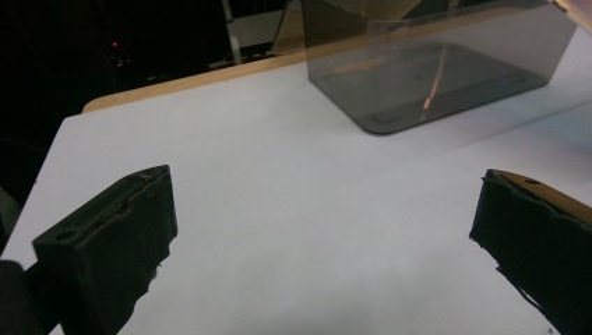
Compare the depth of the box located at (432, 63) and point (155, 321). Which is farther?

box located at (432, 63)

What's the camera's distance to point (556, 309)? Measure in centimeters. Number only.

6

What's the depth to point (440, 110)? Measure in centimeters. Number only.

28

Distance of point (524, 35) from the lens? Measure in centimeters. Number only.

26

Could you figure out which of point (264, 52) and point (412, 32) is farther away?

point (264, 52)

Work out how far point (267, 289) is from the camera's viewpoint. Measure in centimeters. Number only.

17

